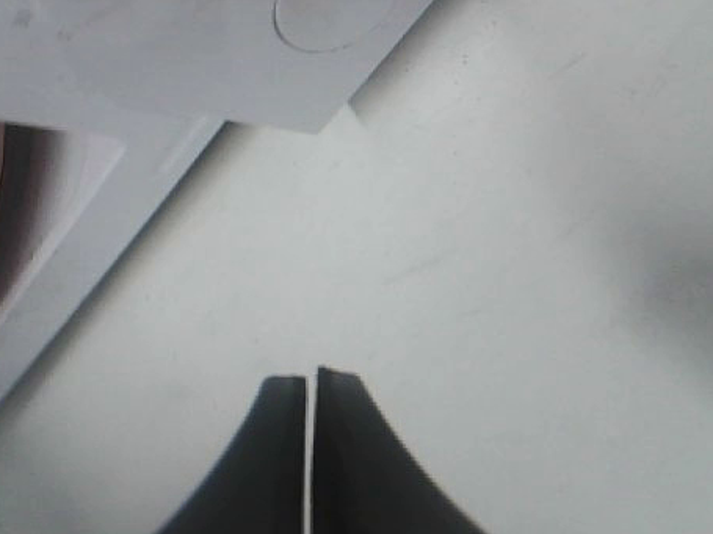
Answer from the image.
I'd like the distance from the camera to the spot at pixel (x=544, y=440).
It's roughly 19.9 cm from the lens.
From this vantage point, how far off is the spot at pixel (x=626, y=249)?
Its depth is about 18.7 cm.
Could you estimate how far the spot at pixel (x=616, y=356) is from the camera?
18.8 cm, roughly.
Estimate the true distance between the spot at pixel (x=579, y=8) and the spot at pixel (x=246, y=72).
8.5 cm or so.
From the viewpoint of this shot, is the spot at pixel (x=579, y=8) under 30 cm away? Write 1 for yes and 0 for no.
1
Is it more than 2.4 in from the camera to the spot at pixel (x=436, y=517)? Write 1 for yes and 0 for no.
1
